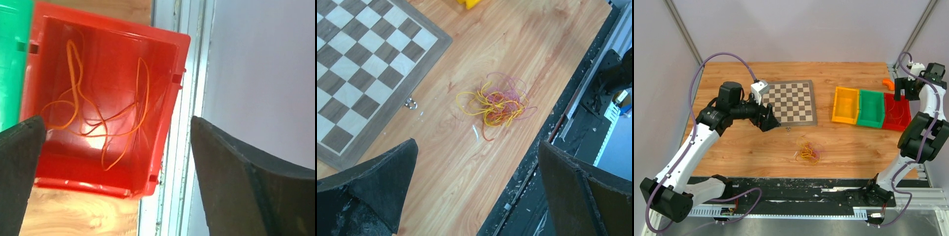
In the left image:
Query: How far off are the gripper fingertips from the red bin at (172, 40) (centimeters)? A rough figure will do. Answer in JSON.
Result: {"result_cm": 9}
